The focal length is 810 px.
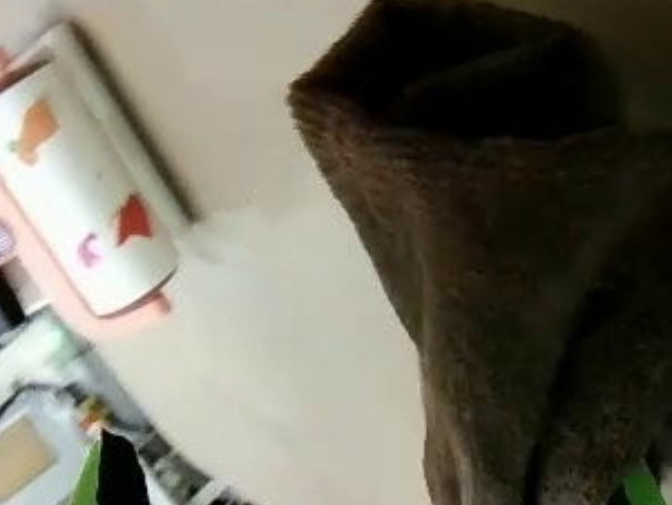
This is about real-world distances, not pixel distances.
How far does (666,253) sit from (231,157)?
206 mm

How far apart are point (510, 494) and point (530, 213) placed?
1.66 inches

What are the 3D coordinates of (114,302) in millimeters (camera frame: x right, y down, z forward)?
(-93, 22, 334)

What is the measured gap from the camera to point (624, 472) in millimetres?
113

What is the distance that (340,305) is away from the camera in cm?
30.5

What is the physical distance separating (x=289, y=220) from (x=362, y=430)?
0.133m

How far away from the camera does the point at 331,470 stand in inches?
18.31

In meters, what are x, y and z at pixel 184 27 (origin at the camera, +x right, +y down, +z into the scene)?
(-0.050, -0.074, 0.259)

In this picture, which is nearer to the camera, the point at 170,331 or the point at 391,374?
the point at 391,374

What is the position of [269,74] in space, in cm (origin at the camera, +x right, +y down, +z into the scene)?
(-2.0, -5.3, 23.8)

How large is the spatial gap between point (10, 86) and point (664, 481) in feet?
0.906

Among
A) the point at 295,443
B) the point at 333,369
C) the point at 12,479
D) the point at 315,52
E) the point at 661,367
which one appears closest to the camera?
the point at 661,367

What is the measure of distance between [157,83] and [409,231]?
0.654 ft

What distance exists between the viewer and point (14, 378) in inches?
78.90

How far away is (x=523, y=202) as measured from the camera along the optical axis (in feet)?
0.375

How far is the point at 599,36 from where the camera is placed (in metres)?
0.142

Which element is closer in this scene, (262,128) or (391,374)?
(262,128)

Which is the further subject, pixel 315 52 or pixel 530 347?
pixel 315 52

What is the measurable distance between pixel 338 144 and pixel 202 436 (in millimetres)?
615

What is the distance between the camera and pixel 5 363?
200.5 cm

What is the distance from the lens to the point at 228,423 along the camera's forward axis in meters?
0.579

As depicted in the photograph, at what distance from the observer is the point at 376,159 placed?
0.129 metres

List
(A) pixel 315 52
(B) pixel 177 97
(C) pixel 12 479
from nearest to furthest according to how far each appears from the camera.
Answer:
(A) pixel 315 52 → (B) pixel 177 97 → (C) pixel 12 479
